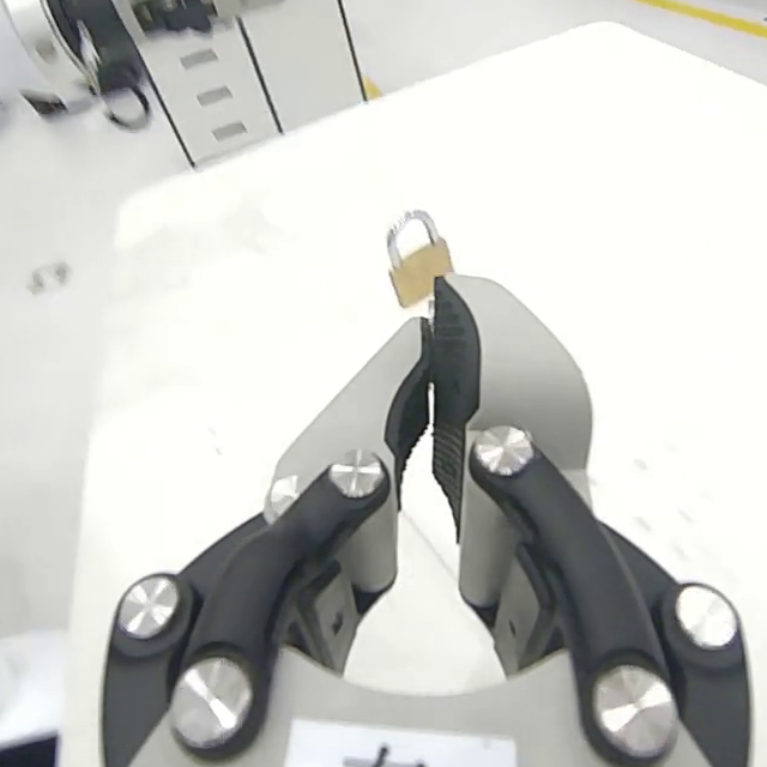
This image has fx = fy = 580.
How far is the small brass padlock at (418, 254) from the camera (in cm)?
39.0
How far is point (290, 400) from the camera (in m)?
0.349
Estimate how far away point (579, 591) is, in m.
0.069
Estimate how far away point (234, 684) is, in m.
0.057
